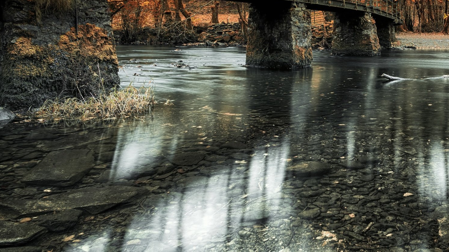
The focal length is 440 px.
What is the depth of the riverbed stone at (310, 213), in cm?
393.2
